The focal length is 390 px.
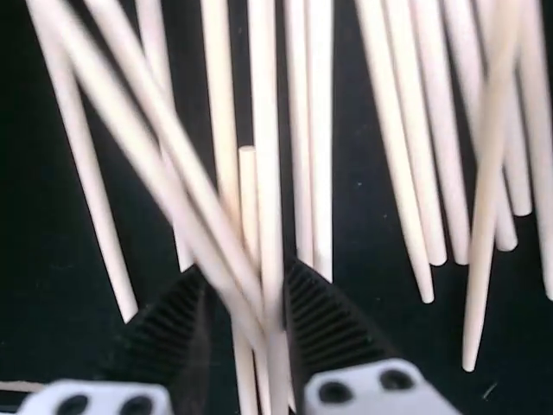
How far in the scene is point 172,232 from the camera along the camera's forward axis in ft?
0.42

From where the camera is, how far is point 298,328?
0.10 metres

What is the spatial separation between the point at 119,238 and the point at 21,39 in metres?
0.06

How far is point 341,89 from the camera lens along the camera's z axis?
109 mm

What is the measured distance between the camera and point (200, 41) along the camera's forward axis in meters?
0.10

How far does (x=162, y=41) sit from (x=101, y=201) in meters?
0.05

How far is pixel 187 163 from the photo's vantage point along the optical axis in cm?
11.5

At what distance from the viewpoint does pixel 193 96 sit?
0.11 metres

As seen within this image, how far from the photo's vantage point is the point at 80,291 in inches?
5.48

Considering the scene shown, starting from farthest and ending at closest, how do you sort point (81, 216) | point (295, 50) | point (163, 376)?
point (81, 216), point (295, 50), point (163, 376)

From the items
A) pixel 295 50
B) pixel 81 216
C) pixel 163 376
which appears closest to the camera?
pixel 163 376

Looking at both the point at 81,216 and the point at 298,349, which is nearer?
the point at 298,349

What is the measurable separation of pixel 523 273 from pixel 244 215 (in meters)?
0.10

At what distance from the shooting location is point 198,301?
106mm

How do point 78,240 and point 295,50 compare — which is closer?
point 295,50

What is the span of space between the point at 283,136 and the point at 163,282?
0.222 ft

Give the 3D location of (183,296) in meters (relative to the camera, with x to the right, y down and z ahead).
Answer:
(-0.024, 0.026, 0.106)

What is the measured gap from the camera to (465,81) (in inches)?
4.27

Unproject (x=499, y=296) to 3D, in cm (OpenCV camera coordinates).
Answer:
(8.1, 3.4, 14.0)

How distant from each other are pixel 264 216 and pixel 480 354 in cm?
10.4

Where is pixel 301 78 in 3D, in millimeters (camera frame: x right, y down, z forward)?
(8, -34, 107)

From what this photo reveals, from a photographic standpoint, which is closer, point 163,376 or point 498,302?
point 163,376

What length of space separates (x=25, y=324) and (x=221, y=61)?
0.12 metres
